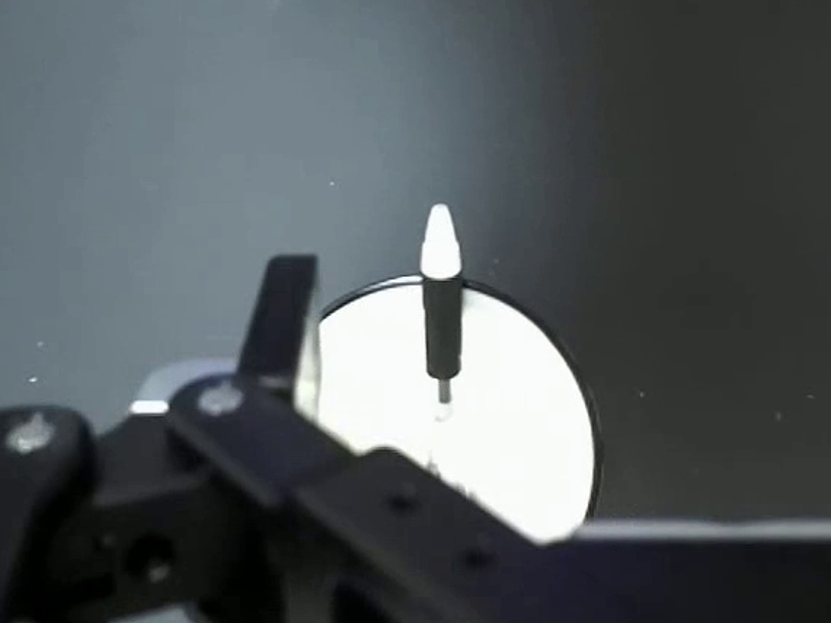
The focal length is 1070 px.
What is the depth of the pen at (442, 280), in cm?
30.6
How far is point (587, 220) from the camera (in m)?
0.388
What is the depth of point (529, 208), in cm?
39.2
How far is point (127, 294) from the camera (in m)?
0.400
